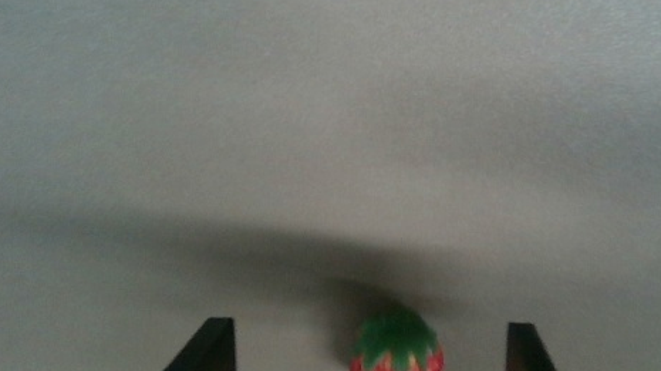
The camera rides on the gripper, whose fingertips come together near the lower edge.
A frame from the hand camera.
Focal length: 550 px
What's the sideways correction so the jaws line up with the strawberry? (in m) Taken left-right from the claw, the strawberry is located 0.008m to the right.
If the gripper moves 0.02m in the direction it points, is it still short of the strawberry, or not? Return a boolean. False
